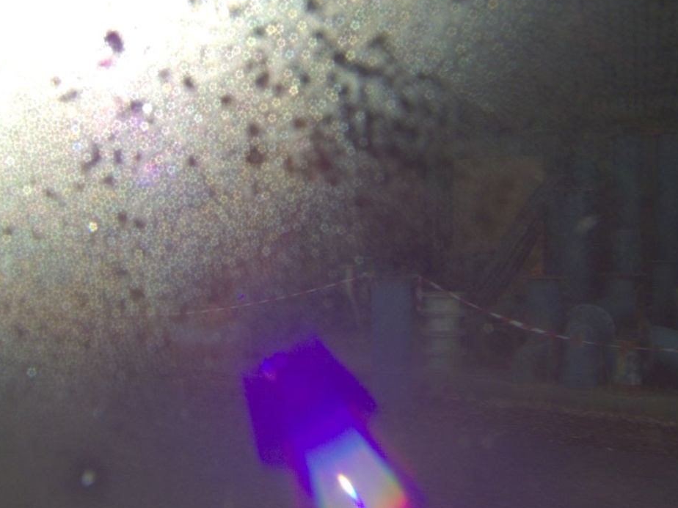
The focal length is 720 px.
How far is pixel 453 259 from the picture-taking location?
562 inches

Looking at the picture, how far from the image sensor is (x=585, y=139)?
65.5ft

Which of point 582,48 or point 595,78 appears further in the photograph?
point 595,78

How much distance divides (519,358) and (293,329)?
3.94 meters

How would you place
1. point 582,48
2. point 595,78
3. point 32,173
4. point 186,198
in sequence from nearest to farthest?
point 186,198 < point 32,173 < point 582,48 < point 595,78

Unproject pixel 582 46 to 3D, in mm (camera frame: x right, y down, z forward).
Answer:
(4404, -3728, 14385)

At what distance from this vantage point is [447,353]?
24.6ft

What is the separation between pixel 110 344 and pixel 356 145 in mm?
14980

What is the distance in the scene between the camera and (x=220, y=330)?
25.9 ft

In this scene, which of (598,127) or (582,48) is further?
(598,127)

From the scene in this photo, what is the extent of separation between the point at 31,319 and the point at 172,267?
2275mm

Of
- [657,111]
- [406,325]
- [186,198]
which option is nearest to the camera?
[406,325]

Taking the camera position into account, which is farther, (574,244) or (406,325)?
(574,244)

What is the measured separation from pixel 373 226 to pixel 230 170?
753 centimetres

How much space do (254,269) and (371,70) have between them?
25.2ft

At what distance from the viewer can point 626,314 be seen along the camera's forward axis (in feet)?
27.2

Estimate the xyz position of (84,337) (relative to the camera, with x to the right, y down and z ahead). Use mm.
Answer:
(-3041, 985, 8319)

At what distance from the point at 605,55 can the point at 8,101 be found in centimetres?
1429

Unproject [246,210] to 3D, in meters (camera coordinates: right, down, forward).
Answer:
(-2.58, -1.16, 20.09)

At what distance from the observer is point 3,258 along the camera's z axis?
330 inches

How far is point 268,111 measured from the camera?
18997mm

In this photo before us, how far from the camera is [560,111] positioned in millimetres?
16172

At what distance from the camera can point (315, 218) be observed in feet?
74.1
